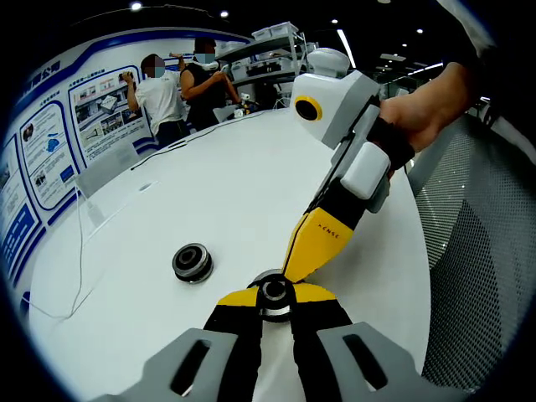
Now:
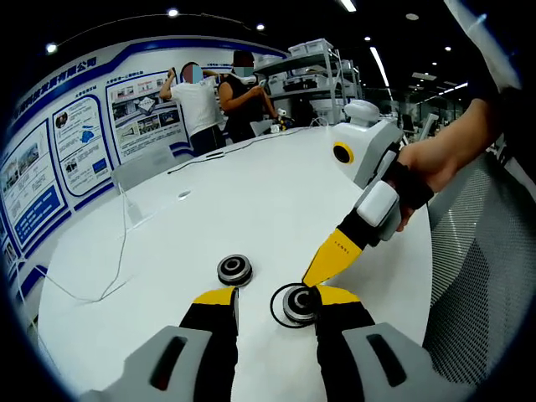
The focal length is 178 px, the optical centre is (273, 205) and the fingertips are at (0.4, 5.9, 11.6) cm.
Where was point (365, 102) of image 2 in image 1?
[332, 50]
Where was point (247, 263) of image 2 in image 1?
[204, 253]
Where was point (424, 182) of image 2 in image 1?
[407, 142]
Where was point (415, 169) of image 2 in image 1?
[400, 127]
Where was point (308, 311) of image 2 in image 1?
[285, 303]
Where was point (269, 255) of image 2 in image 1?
[231, 242]
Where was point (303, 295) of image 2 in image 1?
[278, 286]
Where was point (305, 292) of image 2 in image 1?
[281, 282]
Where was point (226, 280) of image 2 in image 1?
[182, 276]
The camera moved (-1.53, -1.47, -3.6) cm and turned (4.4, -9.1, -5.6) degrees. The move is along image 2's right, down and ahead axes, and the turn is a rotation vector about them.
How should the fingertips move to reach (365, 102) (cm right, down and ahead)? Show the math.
In image 1: (332, 50)
Lens distortion: too large to triangulate
Estimated depth ≈ 14.8 cm
Right of the camera ≈ 9.8 cm
Down from the camera ≈ -11.0 cm
From the fingertips = (right, down, depth) - fingertips = (9.8, -11.0, 14.8) - (0.4, 5.9, 11.6) = (9.4, -16.9, 3.2) cm
Between the fingers? no
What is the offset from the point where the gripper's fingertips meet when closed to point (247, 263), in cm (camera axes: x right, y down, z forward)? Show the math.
In image 1: (204, 253)
Lens distortion: too large to triangulate
Estimated depth ≈ 20.2 cm
Right of the camera ≈ -3.1 cm
Down from the camera ≈ 6.8 cm
From the fingertips = (right, down, depth) - fingertips = (-3.1, 6.8, 20.2) - (0.4, 5.9, 11.6) = (-3.5, 0.9, 8.6) cm
Between the fingers? no
